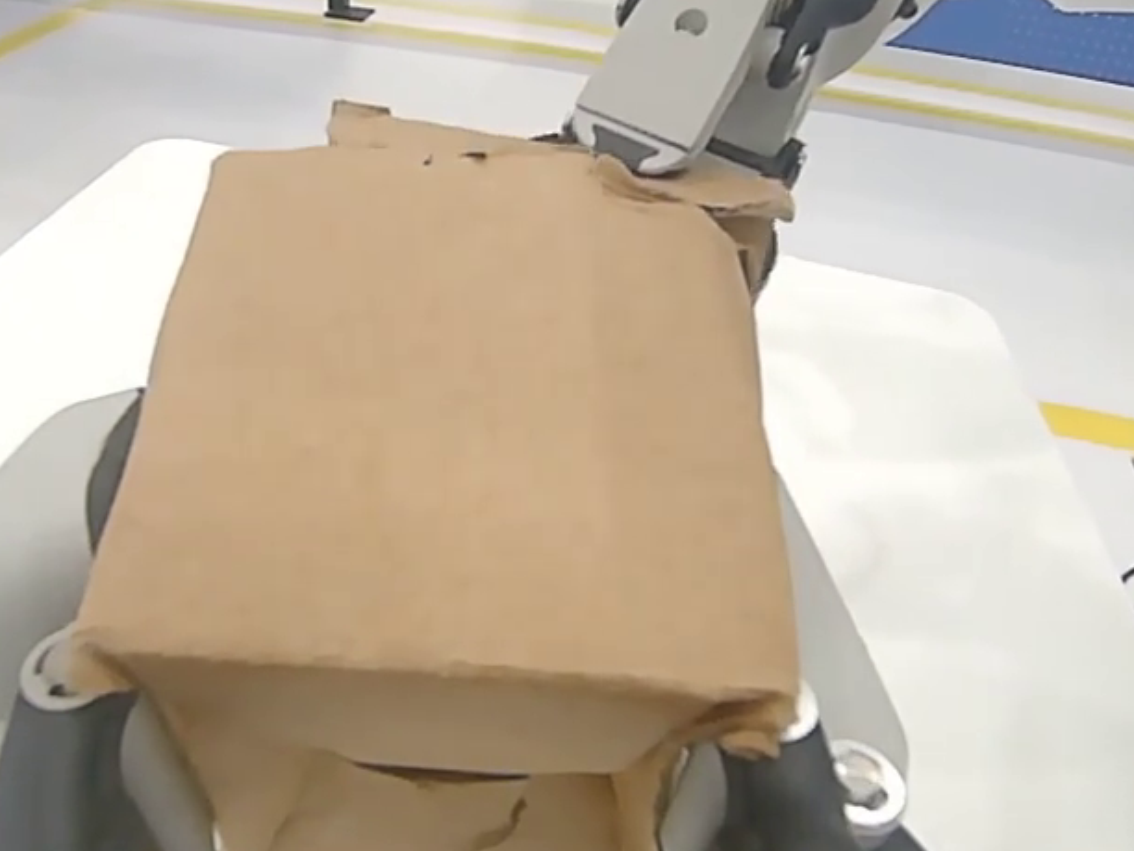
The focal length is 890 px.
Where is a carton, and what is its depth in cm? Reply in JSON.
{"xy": [443, 460], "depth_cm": 10.0}
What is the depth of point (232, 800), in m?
0.11
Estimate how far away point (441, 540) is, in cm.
9.5
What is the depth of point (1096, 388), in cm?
160.1
